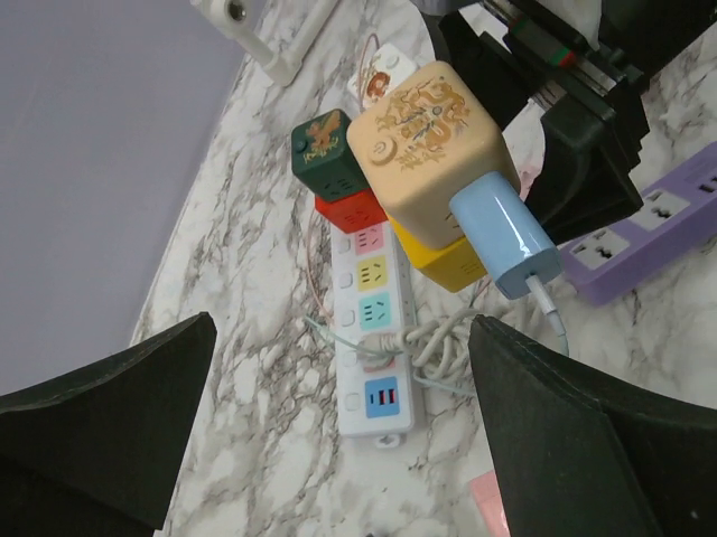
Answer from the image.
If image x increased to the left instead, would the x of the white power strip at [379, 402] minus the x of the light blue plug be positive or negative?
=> Positive
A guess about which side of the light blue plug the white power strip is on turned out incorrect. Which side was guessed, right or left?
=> Right
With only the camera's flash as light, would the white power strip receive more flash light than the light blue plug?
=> No
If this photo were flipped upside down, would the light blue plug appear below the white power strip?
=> Yes
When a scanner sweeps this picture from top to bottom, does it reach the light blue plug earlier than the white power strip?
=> Yes
